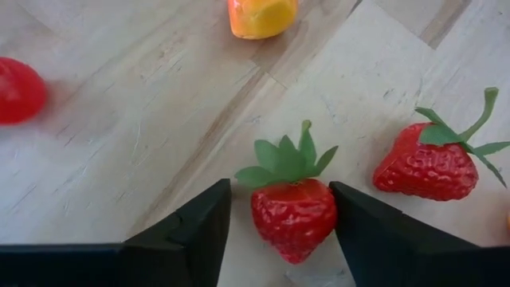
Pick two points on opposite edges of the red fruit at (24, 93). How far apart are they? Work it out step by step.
Physical span ≈ 2.2 cm
Endpoints: (24, 64), (24, 121)
Span in pixels = 121 - 64 = 57 px
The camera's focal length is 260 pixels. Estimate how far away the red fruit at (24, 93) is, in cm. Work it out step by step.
Distance = focal length * physical span / span in pixels = 260 * 2.2 / 57 = 10.0 cm
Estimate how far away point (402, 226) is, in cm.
6.7
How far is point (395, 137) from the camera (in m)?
0.118
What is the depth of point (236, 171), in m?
0.111
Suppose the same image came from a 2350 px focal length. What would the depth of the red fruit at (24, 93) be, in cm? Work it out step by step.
Distance = focal length * physical span / span in pixels = 2350 * 2.2 / 57 = 90.7 cm
